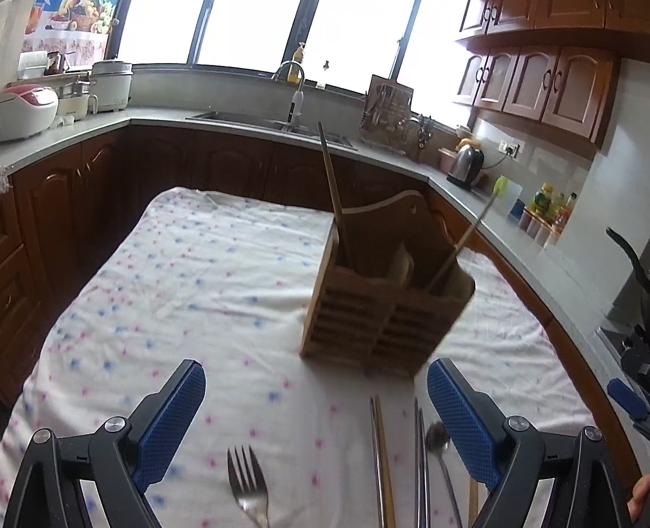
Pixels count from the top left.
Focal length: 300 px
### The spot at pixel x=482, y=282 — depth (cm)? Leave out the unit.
59.0

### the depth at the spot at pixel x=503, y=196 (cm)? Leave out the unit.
117.6

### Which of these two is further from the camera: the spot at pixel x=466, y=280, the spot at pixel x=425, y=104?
spot at pixel x=425, y=104

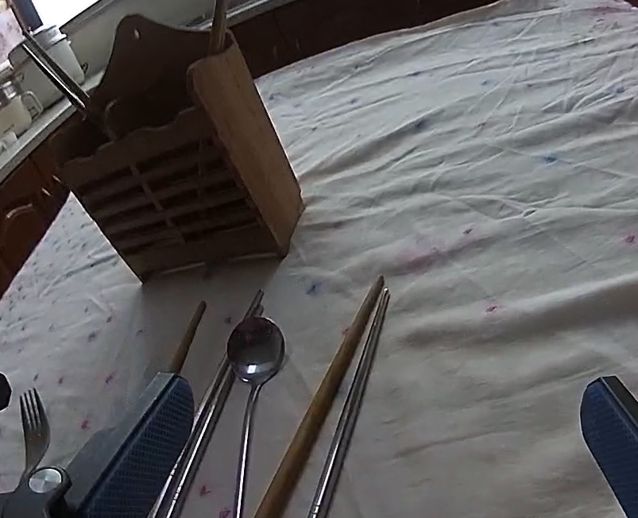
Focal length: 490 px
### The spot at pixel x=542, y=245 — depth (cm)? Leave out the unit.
24.2

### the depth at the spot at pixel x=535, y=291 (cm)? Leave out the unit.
22.3

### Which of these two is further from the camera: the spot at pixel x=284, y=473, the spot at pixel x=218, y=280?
spot at pixel x=218, y=280

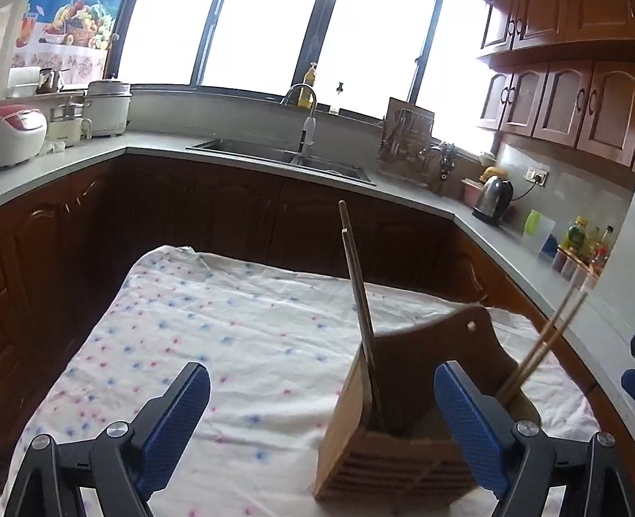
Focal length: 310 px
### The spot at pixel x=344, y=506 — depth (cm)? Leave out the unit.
20.5

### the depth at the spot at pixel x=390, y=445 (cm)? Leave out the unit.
16.3

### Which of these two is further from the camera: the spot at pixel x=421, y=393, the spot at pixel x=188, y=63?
spot at pixel x=188, y=63

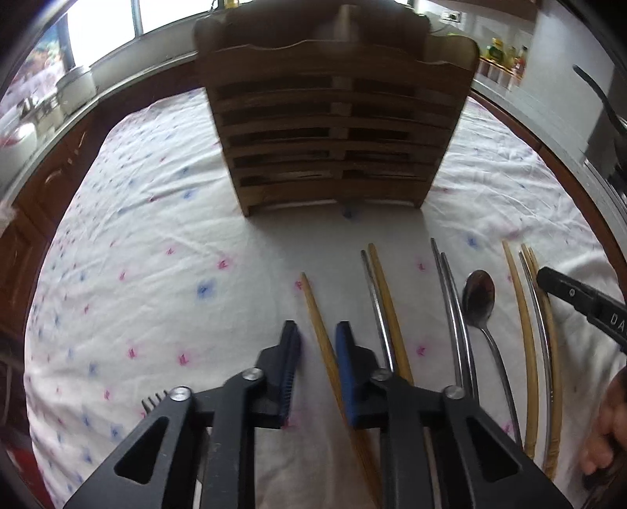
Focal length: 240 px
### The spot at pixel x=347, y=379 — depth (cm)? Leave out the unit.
8.2

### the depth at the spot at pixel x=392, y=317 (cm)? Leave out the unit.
13.1

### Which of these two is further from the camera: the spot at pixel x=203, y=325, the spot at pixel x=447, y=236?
spot at pixel x=447, y=236

